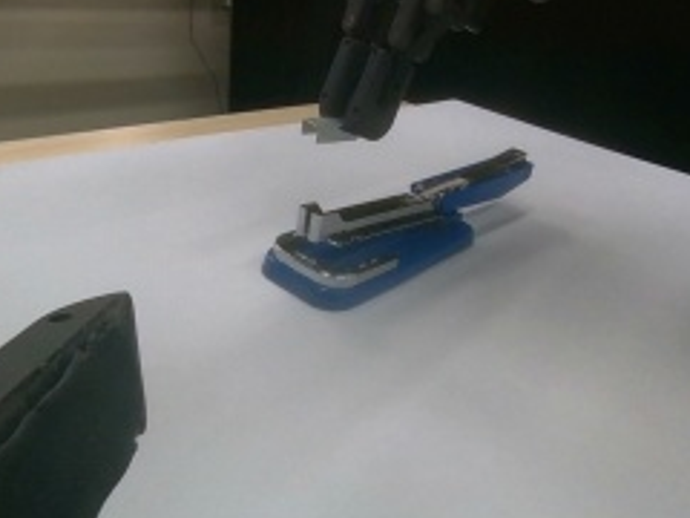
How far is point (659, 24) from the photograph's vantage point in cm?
77.7

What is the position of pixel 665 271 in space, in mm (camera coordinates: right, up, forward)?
(206, -8, 393)

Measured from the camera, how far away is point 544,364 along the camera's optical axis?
0.284 meters

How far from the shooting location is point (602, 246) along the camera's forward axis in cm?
41.5

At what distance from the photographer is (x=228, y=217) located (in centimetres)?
37.4

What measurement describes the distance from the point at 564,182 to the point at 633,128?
0.385 metres

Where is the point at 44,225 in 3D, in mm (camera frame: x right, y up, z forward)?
(-158, 17, 334)

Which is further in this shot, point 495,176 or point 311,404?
point 495,176

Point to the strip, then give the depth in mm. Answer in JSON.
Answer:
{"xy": [332, 133], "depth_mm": 303}

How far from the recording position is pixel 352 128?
301 mm

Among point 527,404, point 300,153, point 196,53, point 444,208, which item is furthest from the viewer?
point 196,53

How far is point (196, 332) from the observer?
0.270 metres

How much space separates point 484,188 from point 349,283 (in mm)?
142

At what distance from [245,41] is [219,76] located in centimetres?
29.5

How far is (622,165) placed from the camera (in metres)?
0.590

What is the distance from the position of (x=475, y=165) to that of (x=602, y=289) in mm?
115

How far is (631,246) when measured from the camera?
422 mm

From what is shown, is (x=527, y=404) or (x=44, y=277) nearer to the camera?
(x=527, y=404)
